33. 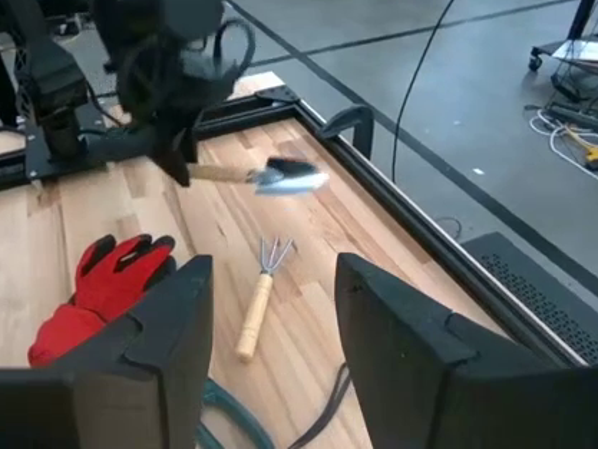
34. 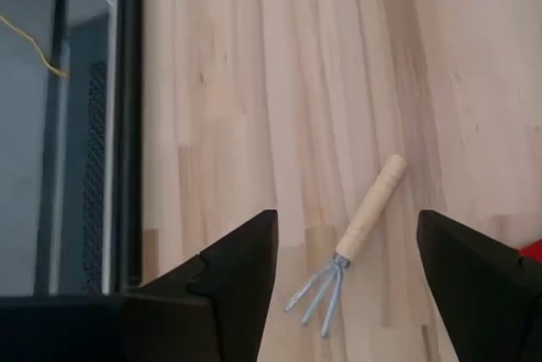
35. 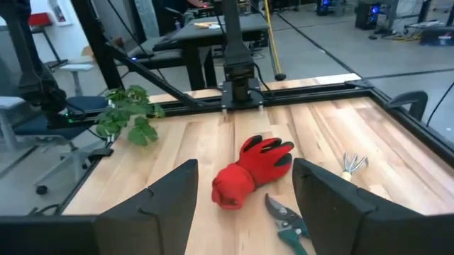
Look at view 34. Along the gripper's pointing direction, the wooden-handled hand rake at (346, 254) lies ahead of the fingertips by 0.134 m.
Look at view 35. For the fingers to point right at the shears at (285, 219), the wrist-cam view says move down.
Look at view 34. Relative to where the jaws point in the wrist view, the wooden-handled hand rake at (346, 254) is 0.099 m down.
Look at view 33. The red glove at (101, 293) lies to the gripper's left.
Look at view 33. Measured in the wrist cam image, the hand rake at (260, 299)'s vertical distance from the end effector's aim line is 0.208 m down.
